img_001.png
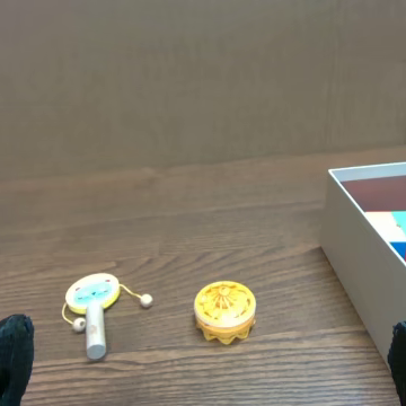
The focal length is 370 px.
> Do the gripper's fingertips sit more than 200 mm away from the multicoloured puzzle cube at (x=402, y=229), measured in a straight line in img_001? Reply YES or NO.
YES.
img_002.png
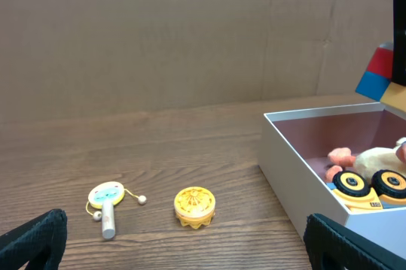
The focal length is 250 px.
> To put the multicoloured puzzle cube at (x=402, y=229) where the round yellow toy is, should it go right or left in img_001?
left
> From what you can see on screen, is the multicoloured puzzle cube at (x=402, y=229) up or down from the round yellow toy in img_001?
up
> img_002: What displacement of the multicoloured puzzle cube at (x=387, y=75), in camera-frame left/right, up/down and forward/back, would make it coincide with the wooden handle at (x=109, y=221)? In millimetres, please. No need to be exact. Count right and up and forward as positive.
[-284, -161, 58]
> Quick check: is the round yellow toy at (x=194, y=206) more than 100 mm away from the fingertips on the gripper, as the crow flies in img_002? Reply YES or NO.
YES.
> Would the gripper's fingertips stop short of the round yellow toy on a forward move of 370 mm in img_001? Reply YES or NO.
NO.
